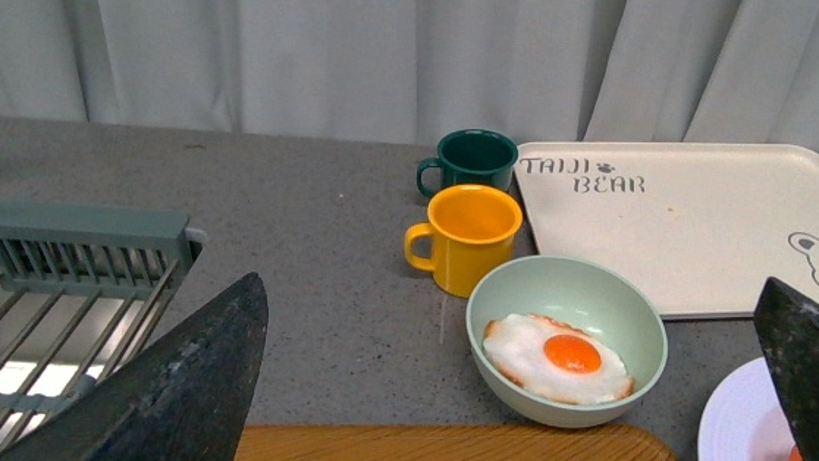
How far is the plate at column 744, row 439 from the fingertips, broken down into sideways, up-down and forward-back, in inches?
7 right, 10 down, 6 forward
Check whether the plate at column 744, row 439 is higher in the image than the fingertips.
no
